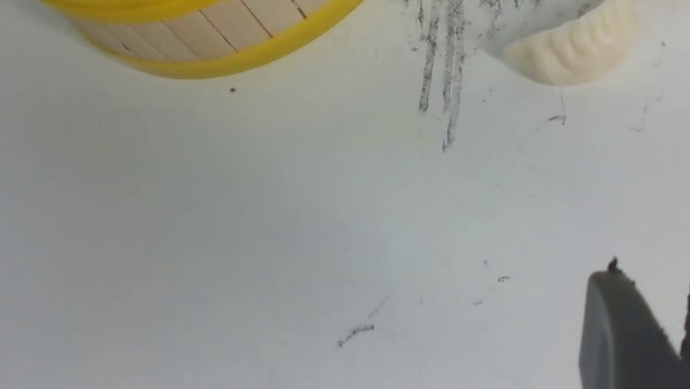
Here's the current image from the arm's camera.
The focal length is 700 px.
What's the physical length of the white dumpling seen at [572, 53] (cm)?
It's about 4.8 cm long.
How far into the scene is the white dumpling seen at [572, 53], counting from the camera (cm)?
Estimated at 28.2 cm.
